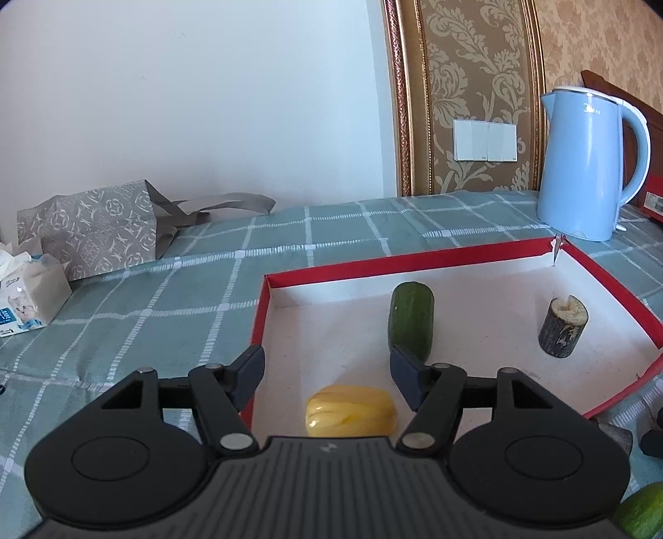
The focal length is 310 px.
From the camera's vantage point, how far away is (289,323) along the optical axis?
25.4 centimetres

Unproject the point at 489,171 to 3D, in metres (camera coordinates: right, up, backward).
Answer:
(0.366, 0.239, -0.609)

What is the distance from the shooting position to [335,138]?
0.638 meters

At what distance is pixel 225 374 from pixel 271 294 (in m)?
0.171

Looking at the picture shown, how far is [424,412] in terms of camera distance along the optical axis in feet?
0.233

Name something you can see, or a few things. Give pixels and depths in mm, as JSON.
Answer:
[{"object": "patterned bag", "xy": [95, 228], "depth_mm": 360}, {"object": "upright stalk segment", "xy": [562, 327], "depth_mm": 171}]

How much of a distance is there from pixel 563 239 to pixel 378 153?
19.00 inches

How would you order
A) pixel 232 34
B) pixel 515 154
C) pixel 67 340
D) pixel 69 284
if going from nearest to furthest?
pixel 67 340 < pixel 69 284 < pixel 232 34 < pixel 515 154

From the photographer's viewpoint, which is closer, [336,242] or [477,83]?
[336,242]

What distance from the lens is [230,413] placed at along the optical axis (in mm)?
71

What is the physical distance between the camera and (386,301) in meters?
0.269

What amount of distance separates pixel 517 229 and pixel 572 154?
0.514 feet

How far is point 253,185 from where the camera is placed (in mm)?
668

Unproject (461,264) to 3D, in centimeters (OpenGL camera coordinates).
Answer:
(12.8, 1.2, -27.9)

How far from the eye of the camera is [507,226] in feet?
1.314

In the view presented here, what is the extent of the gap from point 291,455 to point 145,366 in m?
0.221

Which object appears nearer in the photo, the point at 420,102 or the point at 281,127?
the point at 420,102

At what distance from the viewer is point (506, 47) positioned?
1.535 feet
